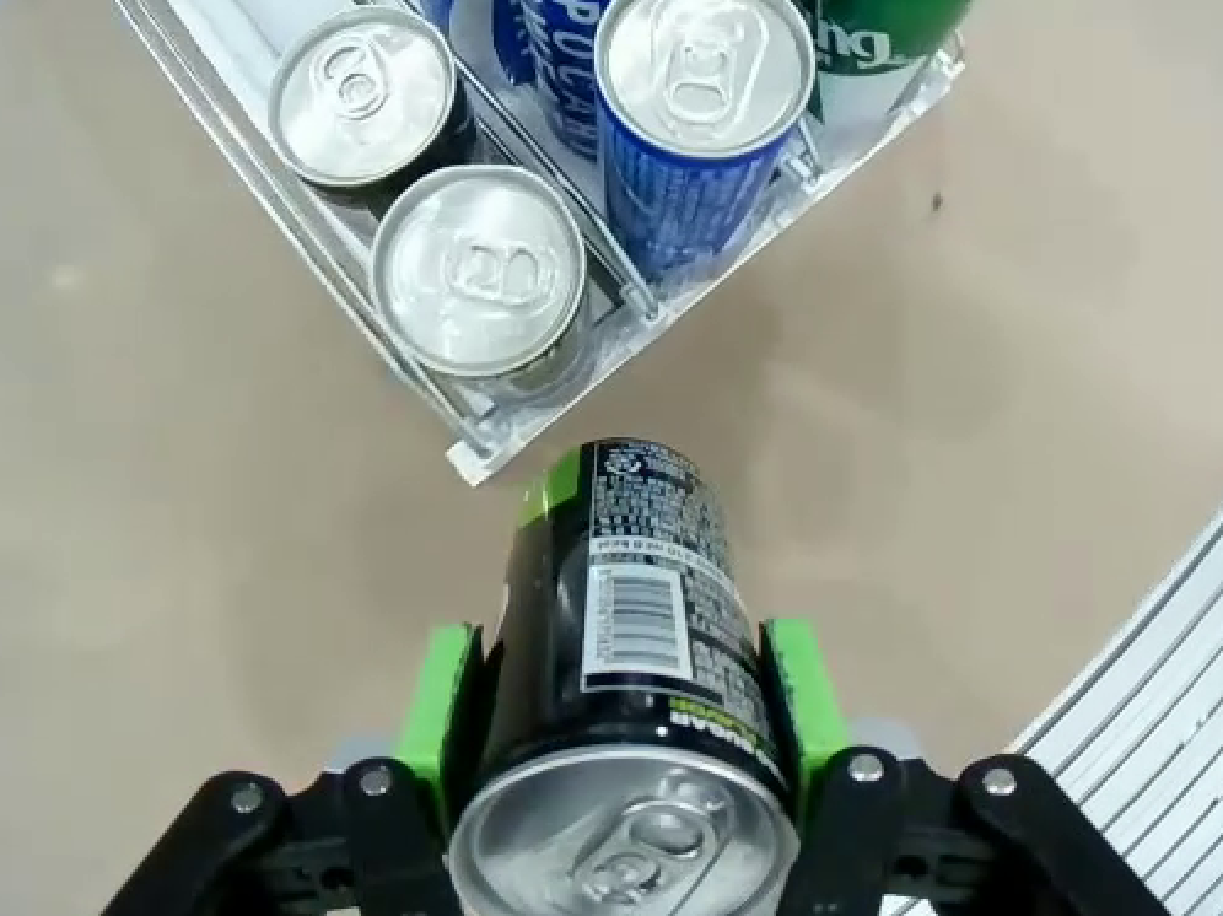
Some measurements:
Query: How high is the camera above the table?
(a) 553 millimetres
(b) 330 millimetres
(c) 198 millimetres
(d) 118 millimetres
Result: (b)
